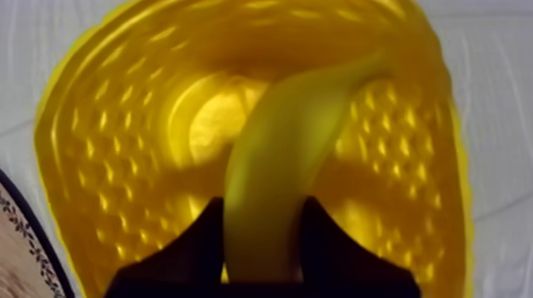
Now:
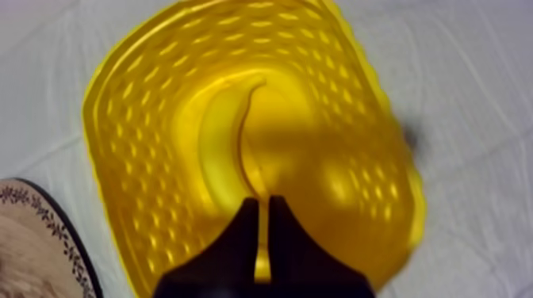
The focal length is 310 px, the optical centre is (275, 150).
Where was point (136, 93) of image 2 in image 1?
[113, 92]
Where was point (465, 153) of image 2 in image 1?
[492, 199]
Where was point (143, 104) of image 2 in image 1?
[122, 102]
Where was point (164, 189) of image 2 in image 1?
[148, 217]
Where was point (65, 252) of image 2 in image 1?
[31, 251]
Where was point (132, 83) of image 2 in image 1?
[107, 80]
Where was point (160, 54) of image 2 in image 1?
[151, 40]
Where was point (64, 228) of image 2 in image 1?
[28, 227]
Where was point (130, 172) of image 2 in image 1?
[106, 208]
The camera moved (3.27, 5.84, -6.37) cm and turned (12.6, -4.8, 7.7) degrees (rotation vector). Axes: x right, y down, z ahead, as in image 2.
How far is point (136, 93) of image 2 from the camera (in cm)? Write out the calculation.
Same point in image 1: (113, 92)
Lens distortion: too large to triangulate
Depth by eye ≈ 22.3 cm
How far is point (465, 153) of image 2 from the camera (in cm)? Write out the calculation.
Same point in image 1: (492, 199)
Lens distortion: too large to triangulate
Depth by eye ≈ 25.5 cm
